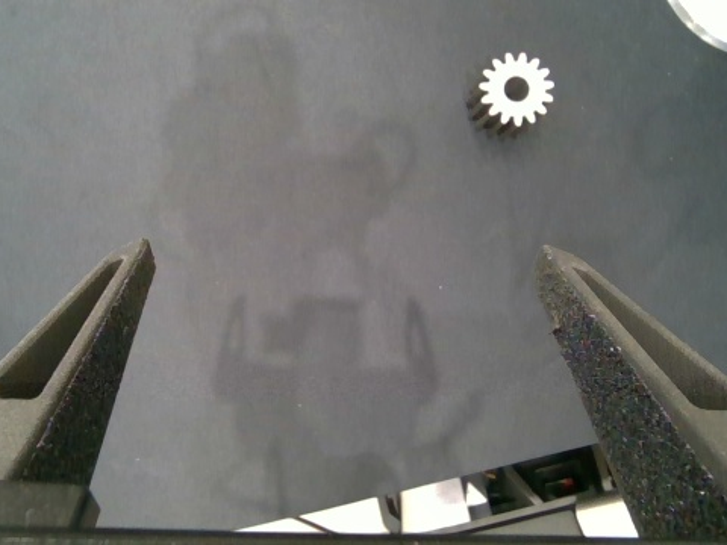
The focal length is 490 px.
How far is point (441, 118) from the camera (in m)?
0.31
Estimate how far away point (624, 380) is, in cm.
8.7
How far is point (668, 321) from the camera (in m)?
0.30
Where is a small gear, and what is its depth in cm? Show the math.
Pixel: (509, 97)
Edges: (492, 130), (534, 58)
Size in pixels = sqrt((534 - 492)^2 + (130 - 58)^2) = 83 px
True size: about 4.6 cm
Depth = focal length * true size / size in pixels = 490 * 4.6 / 83 = 27.2 cm
